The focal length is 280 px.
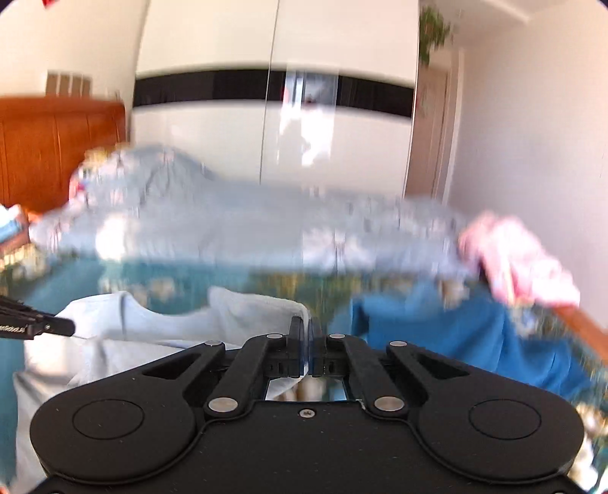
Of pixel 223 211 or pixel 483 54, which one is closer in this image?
pixel 223 211

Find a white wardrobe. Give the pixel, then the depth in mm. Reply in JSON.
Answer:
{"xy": [342, 144], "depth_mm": 1863}

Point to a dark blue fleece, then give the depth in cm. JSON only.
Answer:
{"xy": [456, 334], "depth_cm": 27.1}

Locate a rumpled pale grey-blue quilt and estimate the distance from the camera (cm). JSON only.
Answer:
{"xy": [228, 220], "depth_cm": 90.1}

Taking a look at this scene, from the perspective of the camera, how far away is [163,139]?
1.794 meters

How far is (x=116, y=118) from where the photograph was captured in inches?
54.43

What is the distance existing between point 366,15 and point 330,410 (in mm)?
2281

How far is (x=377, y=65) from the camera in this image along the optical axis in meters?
1.626

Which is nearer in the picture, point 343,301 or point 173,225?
point 343,301

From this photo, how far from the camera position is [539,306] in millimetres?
590

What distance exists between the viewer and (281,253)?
2.282ft

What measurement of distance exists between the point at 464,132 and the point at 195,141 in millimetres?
2919

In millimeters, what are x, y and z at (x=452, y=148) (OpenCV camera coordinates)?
(1805, -1339, 3067)

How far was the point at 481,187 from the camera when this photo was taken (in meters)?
2.523

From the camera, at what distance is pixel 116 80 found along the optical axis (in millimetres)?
1397

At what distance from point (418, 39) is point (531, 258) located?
181.7cm

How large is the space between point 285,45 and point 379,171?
1136 mm

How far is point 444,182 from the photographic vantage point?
3295 millimetres

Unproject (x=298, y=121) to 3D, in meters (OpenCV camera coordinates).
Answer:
(-0.071, -0.913, 1.794)

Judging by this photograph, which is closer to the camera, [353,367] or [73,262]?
[353,367]

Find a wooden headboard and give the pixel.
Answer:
(49,152)

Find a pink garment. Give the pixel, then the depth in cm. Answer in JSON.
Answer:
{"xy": [521, 258], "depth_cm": 67.3}
